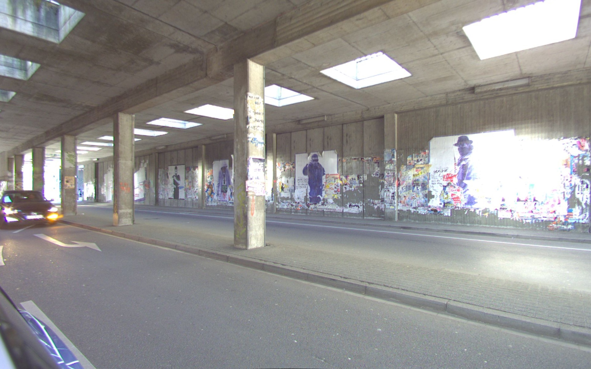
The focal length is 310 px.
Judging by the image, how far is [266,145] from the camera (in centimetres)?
712

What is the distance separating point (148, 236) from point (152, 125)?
971 centimetres

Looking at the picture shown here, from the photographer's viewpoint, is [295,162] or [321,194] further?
[295,162]

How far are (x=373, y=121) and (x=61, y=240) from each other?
40.3 feet

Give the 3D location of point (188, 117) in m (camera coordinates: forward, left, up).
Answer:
(14.73, 4.93, 3.10)

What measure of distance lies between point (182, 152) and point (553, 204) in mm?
22367

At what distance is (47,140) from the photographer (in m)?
18.0

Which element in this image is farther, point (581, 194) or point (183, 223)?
point (183, 223)

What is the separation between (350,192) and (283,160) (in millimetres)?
4426

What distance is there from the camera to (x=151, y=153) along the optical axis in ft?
88.8

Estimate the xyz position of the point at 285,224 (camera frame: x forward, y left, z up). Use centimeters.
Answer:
(1311, 24, -171)

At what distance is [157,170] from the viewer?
26.8 meters

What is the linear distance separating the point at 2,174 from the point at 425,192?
3670cm

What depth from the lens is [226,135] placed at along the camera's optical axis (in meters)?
20.2

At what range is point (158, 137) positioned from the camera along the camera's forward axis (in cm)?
2050

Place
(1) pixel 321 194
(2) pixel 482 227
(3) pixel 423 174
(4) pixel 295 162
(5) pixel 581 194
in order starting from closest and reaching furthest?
(5) pixel 581 194
(2) pixel 482 227
(3) pixel 423 174
(1) pixel 321 194
(4) pixel 295 162

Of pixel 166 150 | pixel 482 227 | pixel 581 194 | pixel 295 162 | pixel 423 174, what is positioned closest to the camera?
pixel 581 194

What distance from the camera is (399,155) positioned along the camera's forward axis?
1295cm

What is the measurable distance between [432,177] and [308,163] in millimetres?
6168

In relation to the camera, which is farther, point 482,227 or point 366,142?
point 366,142

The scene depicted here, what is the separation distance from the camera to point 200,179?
22116 millimetres

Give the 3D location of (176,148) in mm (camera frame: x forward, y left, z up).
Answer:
(24227, 8993, 2659)

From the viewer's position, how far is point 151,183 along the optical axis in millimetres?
27594
